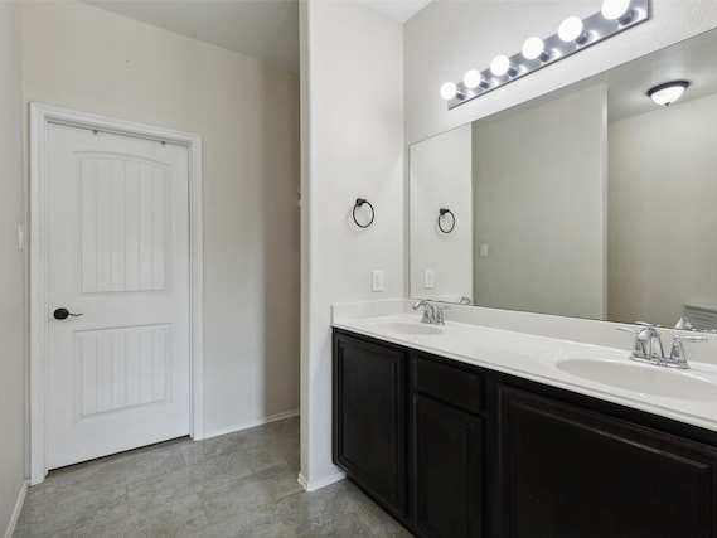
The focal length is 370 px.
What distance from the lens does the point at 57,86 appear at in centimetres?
206

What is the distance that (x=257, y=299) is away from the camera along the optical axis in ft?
9.04

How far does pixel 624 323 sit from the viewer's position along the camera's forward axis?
137 centimetres

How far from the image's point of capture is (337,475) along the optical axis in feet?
6.69

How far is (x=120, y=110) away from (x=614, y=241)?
270cm

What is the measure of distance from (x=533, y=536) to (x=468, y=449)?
288 mm

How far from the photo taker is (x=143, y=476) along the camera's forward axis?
207 cm

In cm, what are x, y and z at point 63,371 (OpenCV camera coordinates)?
(-171, 59, 214)

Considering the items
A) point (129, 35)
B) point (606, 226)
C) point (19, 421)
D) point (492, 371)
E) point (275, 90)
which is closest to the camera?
point (492, 371)

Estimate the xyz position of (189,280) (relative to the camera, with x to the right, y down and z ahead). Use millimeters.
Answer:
(-1149, 77, 2514)

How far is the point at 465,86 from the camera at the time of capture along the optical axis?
6.27ft

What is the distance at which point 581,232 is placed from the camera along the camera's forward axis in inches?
60.0

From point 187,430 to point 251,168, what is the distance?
1905mm

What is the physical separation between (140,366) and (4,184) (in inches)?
49.8

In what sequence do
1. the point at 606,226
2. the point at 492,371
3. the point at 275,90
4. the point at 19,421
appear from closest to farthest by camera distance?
1. the point at 492,371
2. the point at 606,226
3. the point at 19,421
4. the point at 275,90

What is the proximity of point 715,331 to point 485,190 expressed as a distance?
1.07m

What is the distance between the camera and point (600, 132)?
4.79 feet

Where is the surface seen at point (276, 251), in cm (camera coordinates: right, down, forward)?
(-63, -14, 284)

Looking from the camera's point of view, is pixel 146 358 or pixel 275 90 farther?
pixel 275 90

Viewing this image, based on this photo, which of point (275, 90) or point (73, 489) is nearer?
point (73, 489)

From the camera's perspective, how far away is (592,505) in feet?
3.17

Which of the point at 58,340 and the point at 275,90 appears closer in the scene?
the point at 58,340

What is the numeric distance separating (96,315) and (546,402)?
7.99ft
